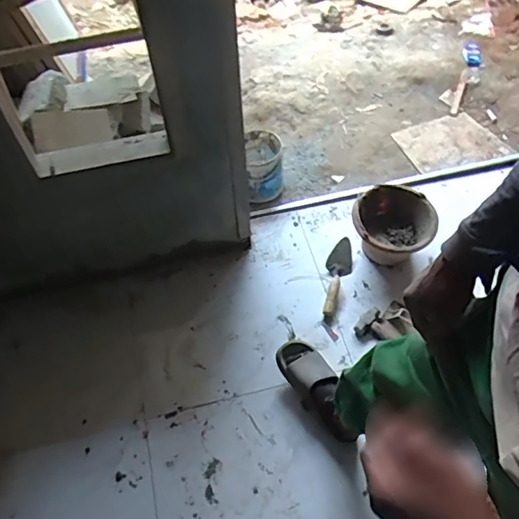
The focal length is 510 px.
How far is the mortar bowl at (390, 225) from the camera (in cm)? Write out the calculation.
Opposite edges: (352, 222), (439, 222)
Actual size ≈ 28.5 cm
Size in pixels = 439 - 352 = 87 px
Depth = focal length · actual size / size in pixels = 510 · 28.5 / 87 = 167.1 cm
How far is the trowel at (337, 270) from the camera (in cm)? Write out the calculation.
Opposite edges: (337, 242), (332, 321)
Actual size ≈ 25.2 cm
Size in pixels = √((337 - 332)² + (321 - 242)²) = 79 px
Depth = focal length · actual size / size in pixels = 510 · 25.2 / 79 = 162.7 cm
